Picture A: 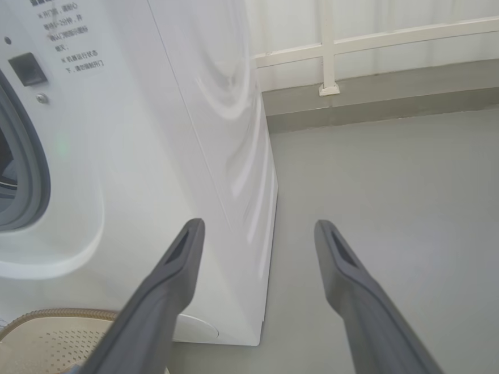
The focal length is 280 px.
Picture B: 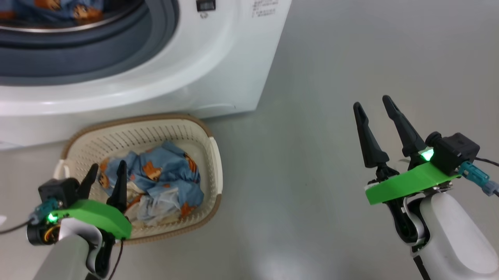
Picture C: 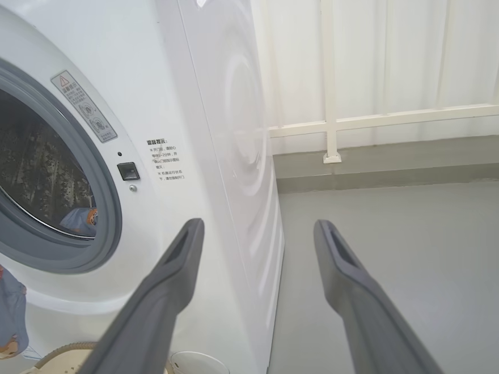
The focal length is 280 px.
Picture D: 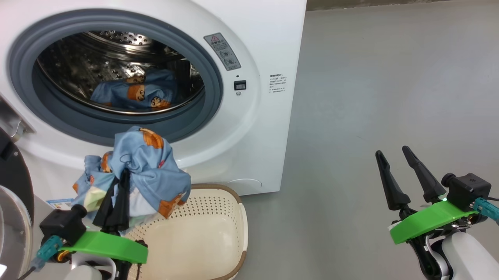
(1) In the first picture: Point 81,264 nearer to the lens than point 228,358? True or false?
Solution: True.
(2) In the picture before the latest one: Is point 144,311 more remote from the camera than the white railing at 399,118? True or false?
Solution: False.
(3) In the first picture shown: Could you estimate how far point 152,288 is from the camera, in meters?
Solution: I'd say 0.073m.
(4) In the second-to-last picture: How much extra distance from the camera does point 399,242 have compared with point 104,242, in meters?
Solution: Just about 0.367m.
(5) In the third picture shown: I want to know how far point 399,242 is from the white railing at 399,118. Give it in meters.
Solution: Somewhere around 0.464m.
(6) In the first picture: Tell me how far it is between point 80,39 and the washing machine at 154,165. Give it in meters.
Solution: About 0.096m, straight-line.
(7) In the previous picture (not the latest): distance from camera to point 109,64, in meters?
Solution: Looks like 0.247m.
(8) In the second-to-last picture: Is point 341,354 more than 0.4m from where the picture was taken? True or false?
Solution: True.
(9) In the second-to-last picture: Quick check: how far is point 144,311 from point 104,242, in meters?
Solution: It comes to 0.374m.
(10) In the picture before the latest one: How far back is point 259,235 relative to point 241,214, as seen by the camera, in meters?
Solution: Close to 0.104m.
